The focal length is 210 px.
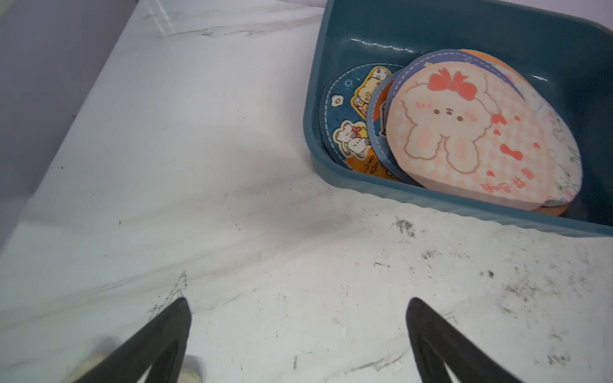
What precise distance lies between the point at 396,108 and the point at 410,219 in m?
0.12

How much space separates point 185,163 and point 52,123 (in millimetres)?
161

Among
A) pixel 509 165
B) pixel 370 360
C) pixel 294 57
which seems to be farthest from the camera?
pixel 294 57

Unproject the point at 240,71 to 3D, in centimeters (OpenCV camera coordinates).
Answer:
(-8.6, -15.2, 29.7)

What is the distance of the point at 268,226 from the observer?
233 mm

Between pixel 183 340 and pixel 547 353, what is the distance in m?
0.32

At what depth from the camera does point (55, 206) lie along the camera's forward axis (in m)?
0.23

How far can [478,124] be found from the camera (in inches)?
9.28

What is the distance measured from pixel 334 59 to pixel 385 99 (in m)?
0.09

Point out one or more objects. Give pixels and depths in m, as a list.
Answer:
- blue animal-print coaster (348,109): 0.276 m
- cartoon bunny (464,133): 0.232 m

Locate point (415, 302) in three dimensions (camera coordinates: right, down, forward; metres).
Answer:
(0.048, 0.045, 0.091)

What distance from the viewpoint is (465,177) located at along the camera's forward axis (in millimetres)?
214

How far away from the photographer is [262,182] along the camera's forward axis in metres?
0.25

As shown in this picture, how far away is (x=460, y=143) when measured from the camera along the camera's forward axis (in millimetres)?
229

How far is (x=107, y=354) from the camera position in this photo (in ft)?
0.63

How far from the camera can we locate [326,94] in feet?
0.91

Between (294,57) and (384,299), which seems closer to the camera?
(384,299)

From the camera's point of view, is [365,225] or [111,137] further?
[111,137]
